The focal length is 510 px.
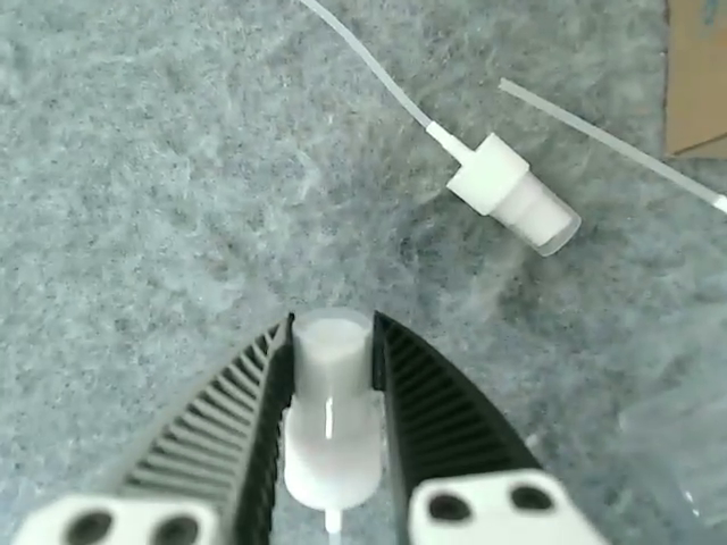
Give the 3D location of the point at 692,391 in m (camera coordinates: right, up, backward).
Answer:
(0.112, -0.039, -0.175)

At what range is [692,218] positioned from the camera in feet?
0.57

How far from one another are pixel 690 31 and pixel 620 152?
0.04 m

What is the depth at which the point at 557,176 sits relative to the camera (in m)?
0.18

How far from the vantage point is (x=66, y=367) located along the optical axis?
192mm

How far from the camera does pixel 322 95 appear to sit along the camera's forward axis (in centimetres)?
18.4

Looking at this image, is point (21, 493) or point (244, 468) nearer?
point (244, 468)

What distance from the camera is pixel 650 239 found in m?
0.18

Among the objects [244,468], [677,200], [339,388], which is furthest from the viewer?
[677,200]

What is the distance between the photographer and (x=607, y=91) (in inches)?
6.97

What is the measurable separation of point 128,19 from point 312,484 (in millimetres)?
178

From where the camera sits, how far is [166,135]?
19.0 cm

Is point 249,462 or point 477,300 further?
point 477,300

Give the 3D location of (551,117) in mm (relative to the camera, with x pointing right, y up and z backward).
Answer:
(65, 56, -178)

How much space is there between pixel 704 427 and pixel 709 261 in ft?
0.18

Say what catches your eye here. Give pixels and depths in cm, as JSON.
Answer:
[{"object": "grey fuzzy tabletop", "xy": [136, 170], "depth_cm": 19.0}, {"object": "thin curved dip tube", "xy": [390, 84], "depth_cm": 18.3}]

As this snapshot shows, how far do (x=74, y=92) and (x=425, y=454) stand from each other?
189mm

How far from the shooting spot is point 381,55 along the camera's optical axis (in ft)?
0.60
